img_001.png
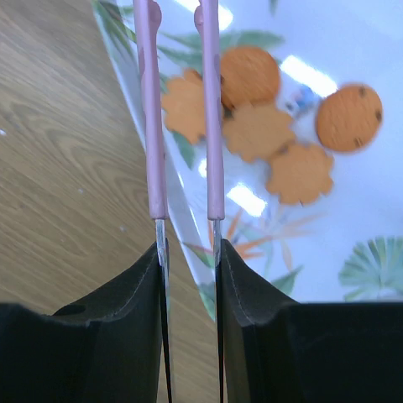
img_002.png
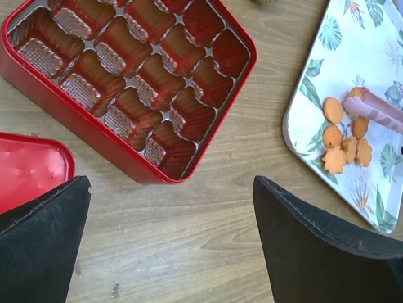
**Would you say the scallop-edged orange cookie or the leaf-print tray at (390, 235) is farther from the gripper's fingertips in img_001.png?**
leaf-print tray

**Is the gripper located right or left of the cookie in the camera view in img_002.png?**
left

